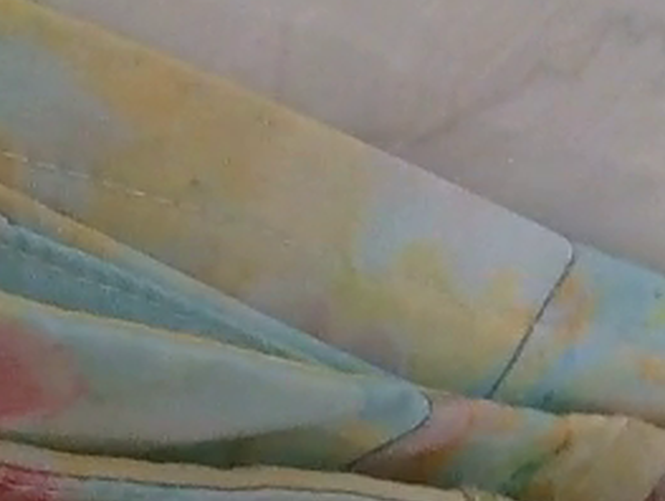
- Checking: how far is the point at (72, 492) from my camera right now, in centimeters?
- 9.0 centimeters
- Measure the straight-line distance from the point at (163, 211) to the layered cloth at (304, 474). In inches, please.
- 1.3 inches
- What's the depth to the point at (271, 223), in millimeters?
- 103 millimeters
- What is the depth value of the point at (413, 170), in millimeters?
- 112 millimeters
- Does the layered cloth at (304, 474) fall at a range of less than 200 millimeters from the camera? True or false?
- true
